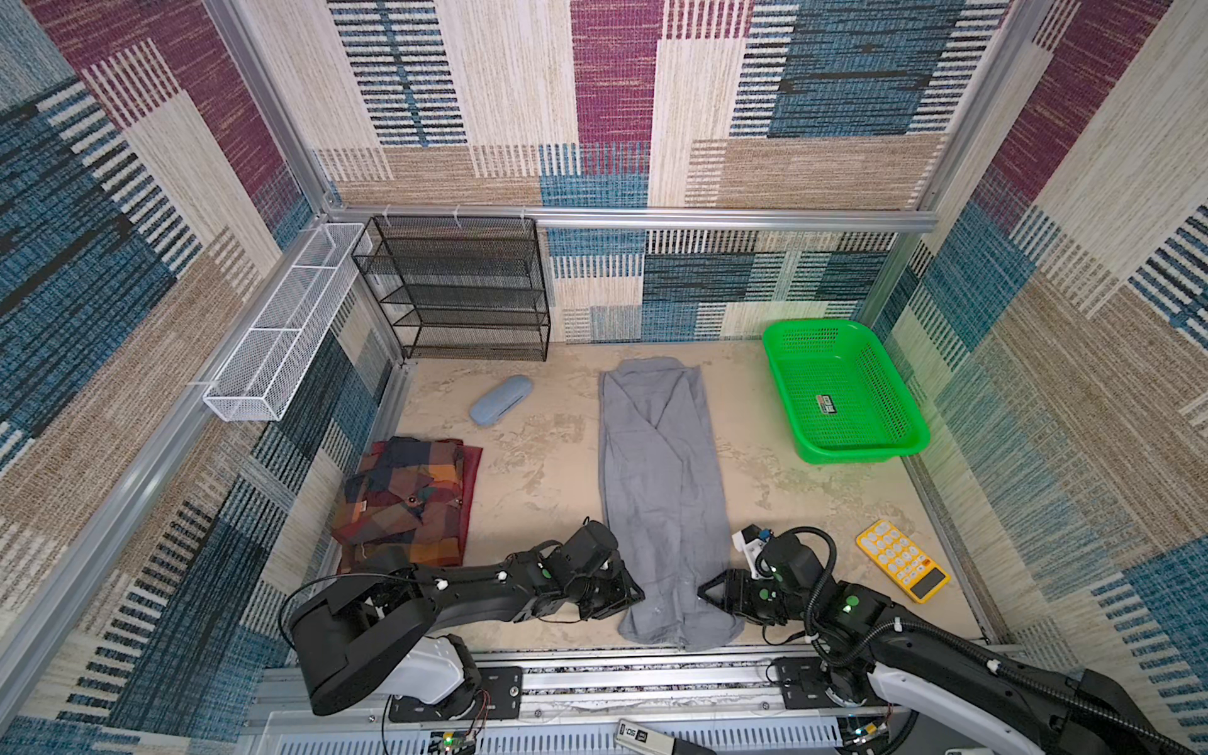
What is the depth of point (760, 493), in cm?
97.1
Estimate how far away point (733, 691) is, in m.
0.759
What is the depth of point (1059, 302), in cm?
69.7
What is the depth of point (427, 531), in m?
0.875
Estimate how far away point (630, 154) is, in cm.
89.5
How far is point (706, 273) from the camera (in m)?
1.121
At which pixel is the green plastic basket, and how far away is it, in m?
(842, 401), 1.115 m
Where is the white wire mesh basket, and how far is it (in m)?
(260, 375), 0.720 m
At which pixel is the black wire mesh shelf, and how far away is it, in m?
(451, 289), 1.138 m
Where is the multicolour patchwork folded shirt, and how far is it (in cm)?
(367, 494), 91.9 cm
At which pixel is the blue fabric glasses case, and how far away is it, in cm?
(513, 391), 111.3 cm
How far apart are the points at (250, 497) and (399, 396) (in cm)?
44.3
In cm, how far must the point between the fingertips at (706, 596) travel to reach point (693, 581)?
3.3
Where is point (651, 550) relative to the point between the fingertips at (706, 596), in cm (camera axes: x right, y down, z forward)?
-9.0, -6.1, 5.9
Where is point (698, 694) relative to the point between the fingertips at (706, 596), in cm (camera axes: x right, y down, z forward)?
-2.7, 12.6, -6.7
